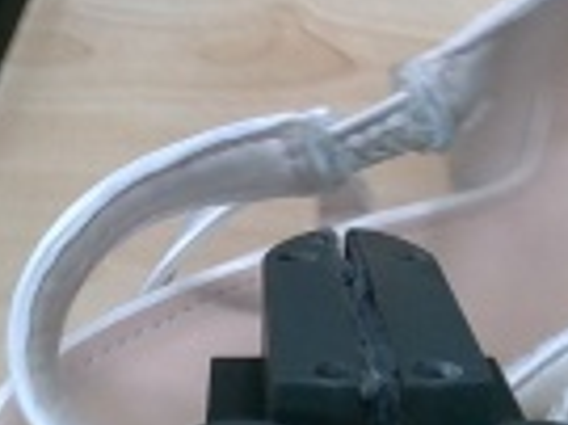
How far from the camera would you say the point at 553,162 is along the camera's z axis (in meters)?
0.189

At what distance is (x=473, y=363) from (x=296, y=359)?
0.053 feet

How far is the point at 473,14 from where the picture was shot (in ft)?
0.728

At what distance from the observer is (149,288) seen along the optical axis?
0.198 m

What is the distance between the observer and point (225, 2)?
23.6 centimetres

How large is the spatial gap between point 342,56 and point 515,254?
0.221 ft

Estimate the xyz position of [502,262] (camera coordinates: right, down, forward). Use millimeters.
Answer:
(44, 10, 184)

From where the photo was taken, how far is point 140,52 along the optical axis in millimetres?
233

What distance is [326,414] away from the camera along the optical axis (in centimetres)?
8.1

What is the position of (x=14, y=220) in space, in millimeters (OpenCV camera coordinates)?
(-63, 2, 214)

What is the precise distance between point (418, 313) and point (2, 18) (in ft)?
0.584

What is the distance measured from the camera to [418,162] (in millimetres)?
204

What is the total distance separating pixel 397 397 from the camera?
0.264 ft

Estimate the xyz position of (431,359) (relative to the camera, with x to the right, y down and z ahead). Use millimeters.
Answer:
(14, 14, 84)

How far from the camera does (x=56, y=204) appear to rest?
0.702 feet
